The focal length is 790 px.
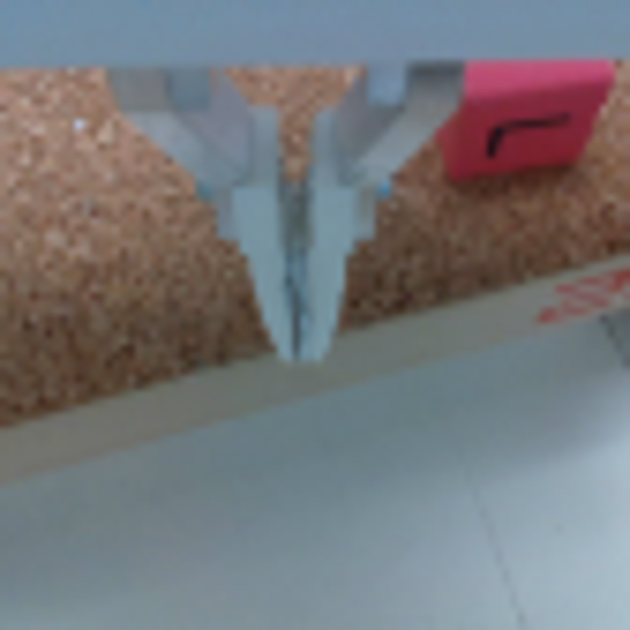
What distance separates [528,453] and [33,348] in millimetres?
185

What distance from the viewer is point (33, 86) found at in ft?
0.75

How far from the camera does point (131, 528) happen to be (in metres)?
0.28

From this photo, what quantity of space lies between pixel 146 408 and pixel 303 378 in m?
0.04

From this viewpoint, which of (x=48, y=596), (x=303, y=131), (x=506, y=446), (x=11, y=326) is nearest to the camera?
(x=11, y=326)

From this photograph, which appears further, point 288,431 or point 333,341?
point 288,431

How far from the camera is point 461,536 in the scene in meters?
0.28

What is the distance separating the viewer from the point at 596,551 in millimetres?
282

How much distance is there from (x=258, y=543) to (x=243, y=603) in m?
0.02

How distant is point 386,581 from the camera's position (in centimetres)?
27.7

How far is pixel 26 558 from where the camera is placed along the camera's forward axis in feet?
0.91

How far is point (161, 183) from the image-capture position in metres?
0.21

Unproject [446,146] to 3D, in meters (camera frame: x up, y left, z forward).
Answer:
(0.044, -0.032, 0.206)

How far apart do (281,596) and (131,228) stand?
0.466 ft

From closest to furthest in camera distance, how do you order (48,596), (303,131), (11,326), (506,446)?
(11,326) → (303,131) → (48,596) → (506,446)

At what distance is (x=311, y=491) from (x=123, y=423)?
102 mm

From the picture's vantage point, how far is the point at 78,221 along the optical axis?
208 millimetres

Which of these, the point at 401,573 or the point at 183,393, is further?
the point at 401,573

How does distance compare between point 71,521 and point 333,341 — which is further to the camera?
point 71,521

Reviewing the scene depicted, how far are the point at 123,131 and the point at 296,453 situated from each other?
0.14m

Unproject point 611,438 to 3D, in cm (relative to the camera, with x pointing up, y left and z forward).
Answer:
(-4.6, -10.8, 29.8)

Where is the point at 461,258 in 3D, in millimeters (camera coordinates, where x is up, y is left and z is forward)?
(15, -36, 202)

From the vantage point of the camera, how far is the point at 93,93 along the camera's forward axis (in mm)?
226
